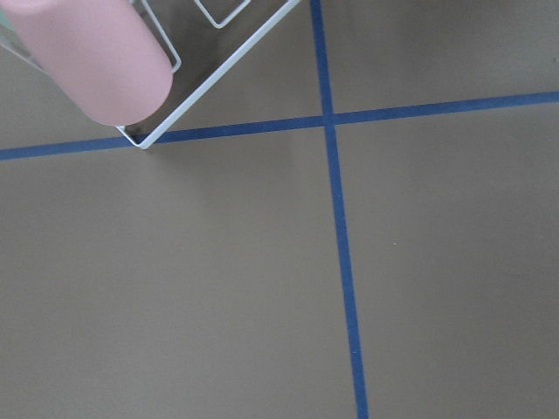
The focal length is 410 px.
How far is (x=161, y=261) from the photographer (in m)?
0.38

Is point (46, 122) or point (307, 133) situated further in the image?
point (46, 122)

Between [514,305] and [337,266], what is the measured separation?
15.3 cm

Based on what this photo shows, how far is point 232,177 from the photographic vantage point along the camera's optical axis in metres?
0.37

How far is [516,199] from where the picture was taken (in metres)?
0.35

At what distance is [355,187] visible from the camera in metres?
0.36

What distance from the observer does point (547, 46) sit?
0.35 meters

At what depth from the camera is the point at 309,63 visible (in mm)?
371

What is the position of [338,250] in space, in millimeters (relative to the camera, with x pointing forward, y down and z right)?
(362, 35, 52)

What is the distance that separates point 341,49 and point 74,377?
39.2cm

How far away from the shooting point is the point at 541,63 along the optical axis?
1.150ft

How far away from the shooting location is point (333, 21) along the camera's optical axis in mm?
369

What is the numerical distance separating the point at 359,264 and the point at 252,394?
151 mm

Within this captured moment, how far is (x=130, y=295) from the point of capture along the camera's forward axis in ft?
1.24

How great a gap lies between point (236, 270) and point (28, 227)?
0.682ft

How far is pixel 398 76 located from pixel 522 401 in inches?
11.76

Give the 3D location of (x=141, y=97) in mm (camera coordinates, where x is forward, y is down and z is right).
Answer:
(281, -79, -95)

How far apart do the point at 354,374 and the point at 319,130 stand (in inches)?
8.61

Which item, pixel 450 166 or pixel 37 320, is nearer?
pixel 450 166

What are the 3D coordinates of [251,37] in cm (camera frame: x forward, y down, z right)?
(37.5, -16.1, -2.7)
